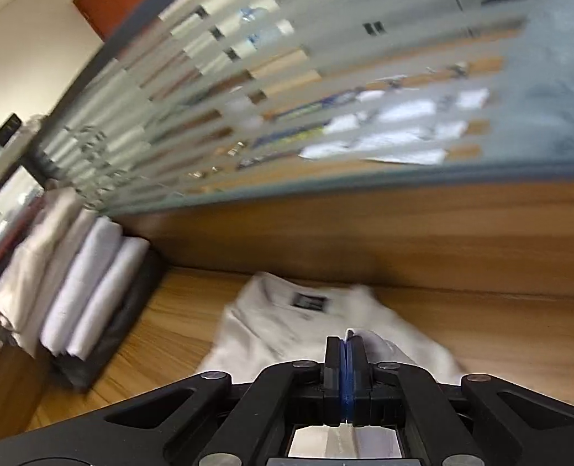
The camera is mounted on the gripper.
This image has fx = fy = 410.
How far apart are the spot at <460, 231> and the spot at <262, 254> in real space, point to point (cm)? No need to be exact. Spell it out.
Twenty-five centimetres.

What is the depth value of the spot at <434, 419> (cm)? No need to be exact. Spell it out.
Seven centimetres.

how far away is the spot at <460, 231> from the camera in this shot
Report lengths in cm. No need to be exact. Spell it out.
Twenty-eight centimetres.

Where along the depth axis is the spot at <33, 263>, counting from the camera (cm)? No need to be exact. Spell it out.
Sixty centimetres.

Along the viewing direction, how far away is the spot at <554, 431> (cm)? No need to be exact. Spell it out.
Five centimetres.

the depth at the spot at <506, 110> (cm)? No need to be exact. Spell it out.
Twenty-one centimetres.

